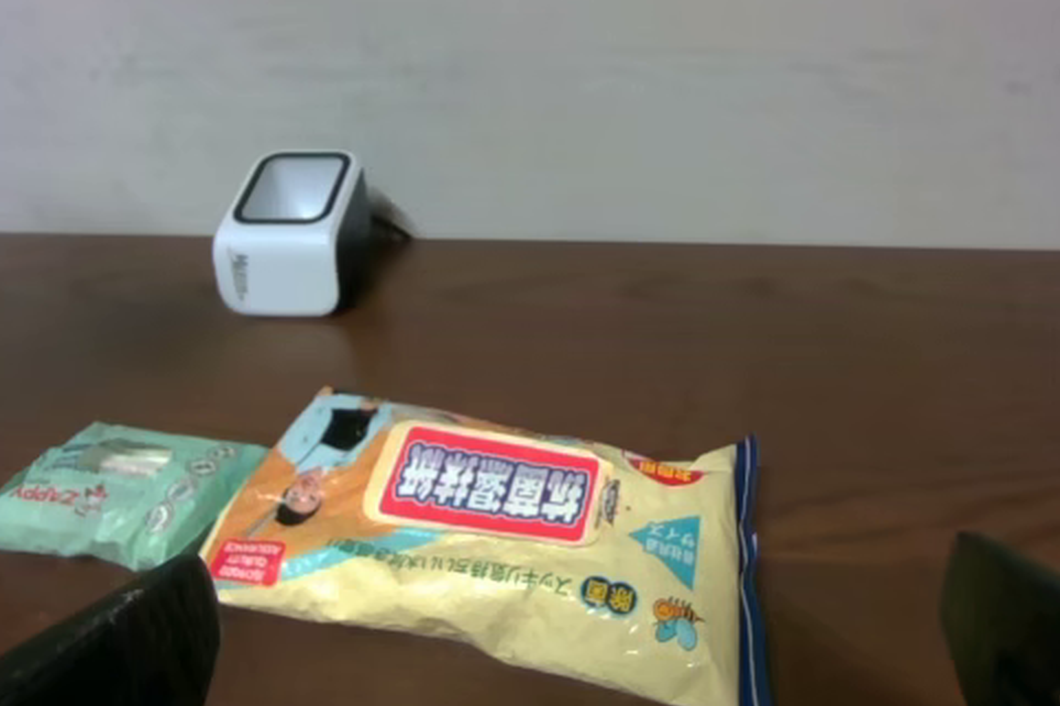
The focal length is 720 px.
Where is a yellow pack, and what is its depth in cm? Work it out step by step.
Position in the image: (423, 520)
Opposite edges: (261, 462), (753, 588)
Apparent span = sqrt((753 - 261)^2 + (588 - 462)^2) = 508 px
True span ≈ 20.0 cm
Depth = focal length * true span / apparent span = 720 * 20.0 / 508 = 28.3 cm
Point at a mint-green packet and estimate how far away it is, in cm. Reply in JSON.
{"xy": [124, 493], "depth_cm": 30.5}
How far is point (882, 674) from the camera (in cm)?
25.7
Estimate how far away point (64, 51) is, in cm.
55.8
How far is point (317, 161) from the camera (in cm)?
52.5
